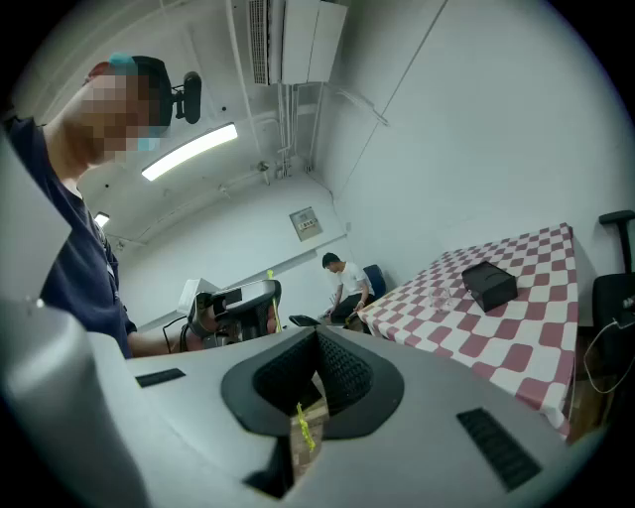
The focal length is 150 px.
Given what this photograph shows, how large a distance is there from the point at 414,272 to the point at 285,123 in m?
2.680

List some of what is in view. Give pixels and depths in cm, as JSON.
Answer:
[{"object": "cup", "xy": [444, 297], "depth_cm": 47.2}]

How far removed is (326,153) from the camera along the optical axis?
2292 mm

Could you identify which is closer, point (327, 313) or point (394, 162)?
point (394, 162)

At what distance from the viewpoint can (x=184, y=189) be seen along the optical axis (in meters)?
2.048

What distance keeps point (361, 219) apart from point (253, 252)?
196.2 centimetres

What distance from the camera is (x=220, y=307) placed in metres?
0.192

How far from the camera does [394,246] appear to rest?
1858mm

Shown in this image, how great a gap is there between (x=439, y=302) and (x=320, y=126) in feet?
8.599

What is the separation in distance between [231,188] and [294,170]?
51.17 inches

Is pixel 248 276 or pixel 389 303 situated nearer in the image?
pixel 389 303

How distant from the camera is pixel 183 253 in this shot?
2388mm

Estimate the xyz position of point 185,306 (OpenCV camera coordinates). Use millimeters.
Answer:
(-221, 92, 195)

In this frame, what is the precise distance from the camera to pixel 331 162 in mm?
2311

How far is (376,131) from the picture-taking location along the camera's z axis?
1.232 m

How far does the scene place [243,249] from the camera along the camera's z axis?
8.450 feet

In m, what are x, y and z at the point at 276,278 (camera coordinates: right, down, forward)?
(-0.731, 0.482, 2.615)

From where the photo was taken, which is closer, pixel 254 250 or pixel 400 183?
pixel 400 183
